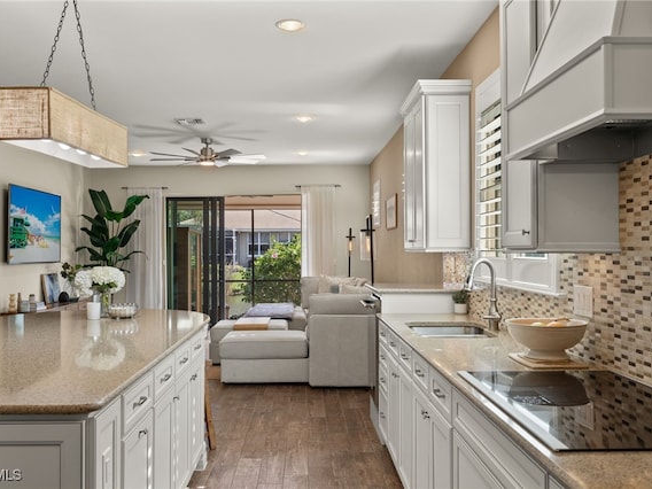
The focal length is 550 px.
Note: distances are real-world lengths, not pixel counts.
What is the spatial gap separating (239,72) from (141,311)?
6.37ft

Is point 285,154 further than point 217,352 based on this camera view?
Yes

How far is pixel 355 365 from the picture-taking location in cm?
537

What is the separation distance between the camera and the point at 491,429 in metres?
1.57

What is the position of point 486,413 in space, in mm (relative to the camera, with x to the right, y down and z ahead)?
(440, 465, 1537)

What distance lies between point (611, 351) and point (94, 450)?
5.75 feet

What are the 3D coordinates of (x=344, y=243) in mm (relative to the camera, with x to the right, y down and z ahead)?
(298, -9, 8817)

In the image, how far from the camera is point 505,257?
297 centimetres

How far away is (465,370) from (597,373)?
0.45 metres

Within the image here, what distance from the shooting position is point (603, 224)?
77.5 inches

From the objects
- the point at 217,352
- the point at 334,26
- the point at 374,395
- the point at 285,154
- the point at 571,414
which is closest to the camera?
the point at 571,414

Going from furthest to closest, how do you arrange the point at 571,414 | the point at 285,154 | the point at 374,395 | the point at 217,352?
the point at 285,154, the point at 217,352, the point at 374,395, the point at 571,414

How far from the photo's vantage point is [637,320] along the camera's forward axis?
1.85 meters

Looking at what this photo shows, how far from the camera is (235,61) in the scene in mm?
3994

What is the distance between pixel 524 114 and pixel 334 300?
147 inches

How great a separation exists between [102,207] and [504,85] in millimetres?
7177

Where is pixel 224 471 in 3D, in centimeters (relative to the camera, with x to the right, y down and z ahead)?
(-62, 139, 338)

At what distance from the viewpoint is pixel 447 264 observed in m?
4.37

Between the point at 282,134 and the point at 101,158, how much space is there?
3563mm

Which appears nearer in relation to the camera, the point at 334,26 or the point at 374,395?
the point at 334,26

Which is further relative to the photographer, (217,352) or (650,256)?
(217,352)

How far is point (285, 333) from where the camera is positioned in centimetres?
571

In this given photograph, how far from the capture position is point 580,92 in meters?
1.43
